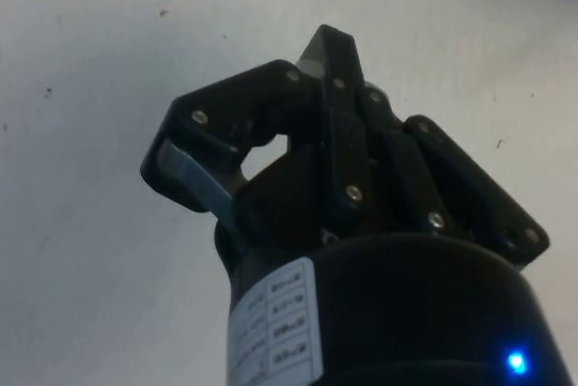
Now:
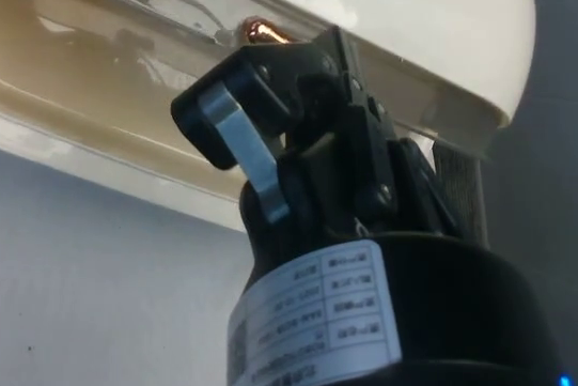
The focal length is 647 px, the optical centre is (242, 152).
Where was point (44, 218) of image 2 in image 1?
out of view
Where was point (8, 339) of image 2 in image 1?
[199, 68]
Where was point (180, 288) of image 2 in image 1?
[437, 58]
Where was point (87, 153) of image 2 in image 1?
out of view
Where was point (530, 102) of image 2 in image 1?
out of view
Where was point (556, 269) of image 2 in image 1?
out of view
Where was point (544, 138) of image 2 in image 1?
out of view
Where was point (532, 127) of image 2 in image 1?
out of view
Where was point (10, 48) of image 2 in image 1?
out of view
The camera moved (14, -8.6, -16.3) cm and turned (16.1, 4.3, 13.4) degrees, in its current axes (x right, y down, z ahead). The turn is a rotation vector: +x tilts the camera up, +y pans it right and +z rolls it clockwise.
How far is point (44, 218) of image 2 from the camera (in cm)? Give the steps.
Match in image 1: out of view, so can't triangulate
Depth by eye ≈ 52.7 cm
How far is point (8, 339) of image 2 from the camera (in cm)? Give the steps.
Match in image 1: (199, 68)
Lens distortion: small
Corrected for the turn = (199, 68) rotated by (-16.1, -4.3, -13.4) degrees = (153, 268)
Parallax in x = 153 - 8 = 145 px
Pixels from centre = 153 - 242 = -89 px
Depth = (focal length × move right - pixels from centre × move ahead) / parallax = (647 × 14 - (-89) × (-16.3)) / 145 = (9058 - 1450.7) / 145 = 7607.3 / 145 = 52.5 cm
